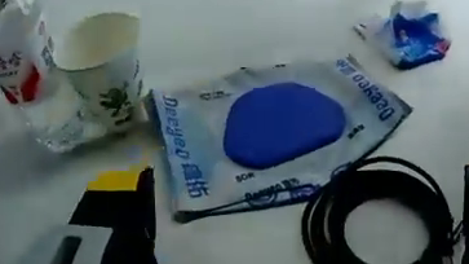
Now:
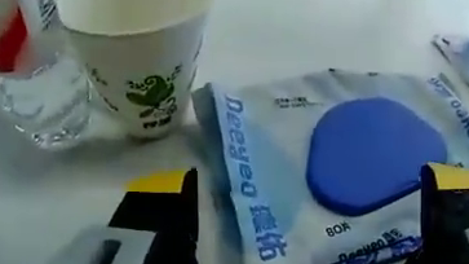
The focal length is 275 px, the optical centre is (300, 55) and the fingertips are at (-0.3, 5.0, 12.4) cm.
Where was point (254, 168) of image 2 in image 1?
[187, 141]
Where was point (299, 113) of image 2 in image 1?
[218, 102]
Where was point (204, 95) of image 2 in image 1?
[150, 98]
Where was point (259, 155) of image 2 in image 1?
[190, 132]
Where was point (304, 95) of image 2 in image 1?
[221, 89]
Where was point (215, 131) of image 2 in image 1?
[156, 119]
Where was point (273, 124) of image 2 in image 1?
[200, 111]
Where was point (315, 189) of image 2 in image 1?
[230, 152]
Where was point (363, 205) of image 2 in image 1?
[267, 161]
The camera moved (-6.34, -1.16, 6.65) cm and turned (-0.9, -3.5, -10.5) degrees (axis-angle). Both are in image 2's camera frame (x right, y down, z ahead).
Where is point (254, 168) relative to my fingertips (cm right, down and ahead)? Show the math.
Same point in image 1: (187, 141)
Lens distortion: too large to triangulate
Estimated depth ≈ 13.0 cm
Right of the camera ≈ -2.4 cm
Down from the camera ≈ 5.7 cm
From the fingertips = (right, down, depth) - fingertips = (-2.4, 5.7, 13.0) - (-0.3, 5.0, 12.4) = (-2.1, 0.7, 0.6) cm
Between the fingers? maybe
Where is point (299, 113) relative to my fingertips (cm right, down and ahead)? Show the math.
Same point in image 1: (218, 102)
Lens distortion: too large to triangulate
Estimated depth ≈ 16.7 cm
Right of the camera = (x - centre x) × depth / focal length = (299 - 300) × 16.7 / 275 = -0.1 cm
Down from the camera = (y - centre y) × depth / focal length = (113 - 55) × 16.7 / 275 = 3.5 cm
From the fingertips = (right, down, depth) - fingertips = (-0.1, 3.5, 16.7) - (-0.3, 5.0, 12.4) = (0.2, -1.5, 4.3) cm
Between the fingers? no
